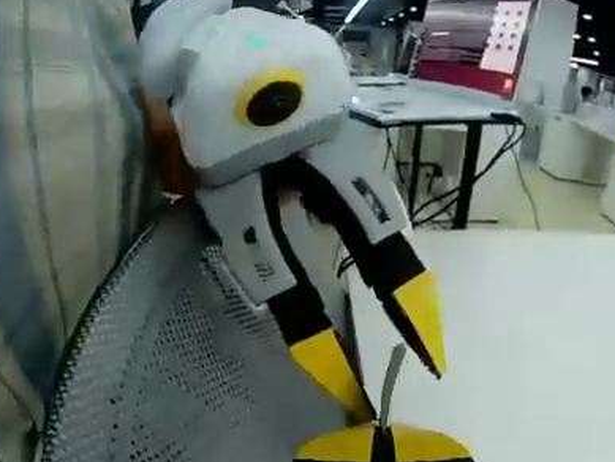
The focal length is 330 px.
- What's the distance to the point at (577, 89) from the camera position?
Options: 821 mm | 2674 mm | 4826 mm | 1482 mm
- 2674 mm
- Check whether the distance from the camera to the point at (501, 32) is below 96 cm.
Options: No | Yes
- Yes
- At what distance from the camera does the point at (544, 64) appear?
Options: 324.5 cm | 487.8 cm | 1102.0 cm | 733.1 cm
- 324.5 cm
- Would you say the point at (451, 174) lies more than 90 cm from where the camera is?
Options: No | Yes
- Yes
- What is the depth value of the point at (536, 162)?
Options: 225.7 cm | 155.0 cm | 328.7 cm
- 328.7 cm
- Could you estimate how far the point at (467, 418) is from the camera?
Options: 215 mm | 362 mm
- 215 mm
